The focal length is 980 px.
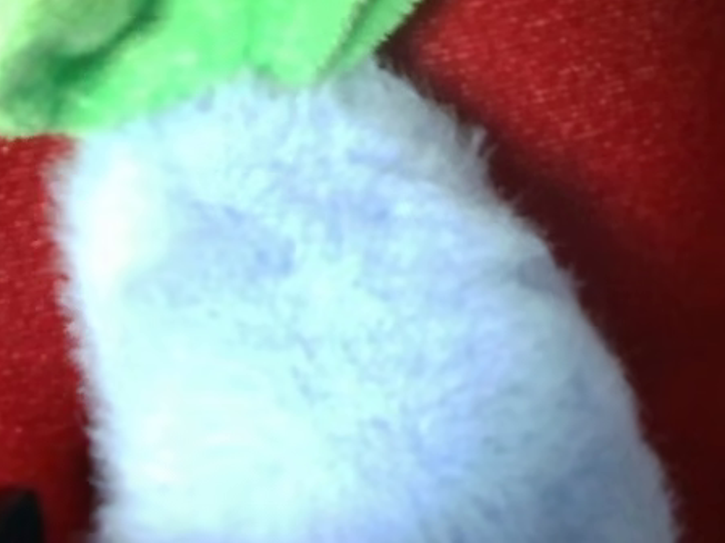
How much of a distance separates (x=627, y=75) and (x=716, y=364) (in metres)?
0.04

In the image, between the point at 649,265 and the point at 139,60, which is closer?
the point at 139,60

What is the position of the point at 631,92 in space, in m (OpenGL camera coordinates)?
(0.036, 0.024, -0.130)

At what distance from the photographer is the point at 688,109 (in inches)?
5.19

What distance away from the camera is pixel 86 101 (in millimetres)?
107

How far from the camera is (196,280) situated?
0.327 ft

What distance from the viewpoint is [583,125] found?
5.16 inches

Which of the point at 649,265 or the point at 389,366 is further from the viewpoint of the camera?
the point at 649,265

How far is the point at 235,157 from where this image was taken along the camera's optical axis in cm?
10.3

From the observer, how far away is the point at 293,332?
3.80 inches

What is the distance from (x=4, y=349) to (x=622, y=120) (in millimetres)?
88

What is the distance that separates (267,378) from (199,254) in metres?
0.01

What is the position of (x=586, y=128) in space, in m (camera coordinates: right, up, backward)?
(0.030, 0.019, -0.131)

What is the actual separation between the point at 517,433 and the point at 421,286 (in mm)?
17

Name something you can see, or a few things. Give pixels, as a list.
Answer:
- ball (353, 414)

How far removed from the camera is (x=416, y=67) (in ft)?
0.42

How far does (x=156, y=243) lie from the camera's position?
0.10 meters
